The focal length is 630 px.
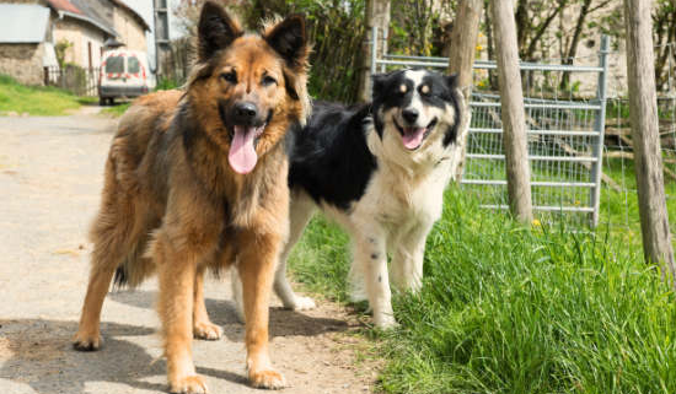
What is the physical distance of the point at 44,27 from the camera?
3193 cm

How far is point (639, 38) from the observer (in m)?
3.58

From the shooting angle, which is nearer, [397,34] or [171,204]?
[171,204]

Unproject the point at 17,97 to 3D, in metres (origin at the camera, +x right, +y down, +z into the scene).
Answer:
(-11.60, -3.61, 22.87)

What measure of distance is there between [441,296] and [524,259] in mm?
569

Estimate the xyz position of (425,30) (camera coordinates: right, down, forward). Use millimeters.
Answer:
(1407, -2676, 9982)

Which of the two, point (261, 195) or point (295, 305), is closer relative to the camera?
point (261, 195)

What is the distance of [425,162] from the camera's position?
161 inches

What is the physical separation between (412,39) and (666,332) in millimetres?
8120

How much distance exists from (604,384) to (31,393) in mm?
2651

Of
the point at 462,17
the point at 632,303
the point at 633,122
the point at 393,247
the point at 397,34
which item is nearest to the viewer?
the point at 632,303

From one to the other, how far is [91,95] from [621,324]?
33.1m

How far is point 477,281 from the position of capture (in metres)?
3.71

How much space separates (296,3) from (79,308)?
7224 mm

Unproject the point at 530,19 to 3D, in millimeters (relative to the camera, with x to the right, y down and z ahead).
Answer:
(3749, -3473, 12115)

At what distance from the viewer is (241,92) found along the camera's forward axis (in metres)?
3.15

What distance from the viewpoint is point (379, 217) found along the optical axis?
4.15m

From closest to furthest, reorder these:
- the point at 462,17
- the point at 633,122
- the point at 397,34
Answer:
the point at 633,122
the point at 462,17
the point at 397,34

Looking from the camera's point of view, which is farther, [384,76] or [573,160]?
[573,160]

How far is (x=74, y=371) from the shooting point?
134 inches

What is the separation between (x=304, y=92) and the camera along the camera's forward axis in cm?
343

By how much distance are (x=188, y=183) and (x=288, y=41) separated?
932 mm

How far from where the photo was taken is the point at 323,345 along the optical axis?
408 centimetres
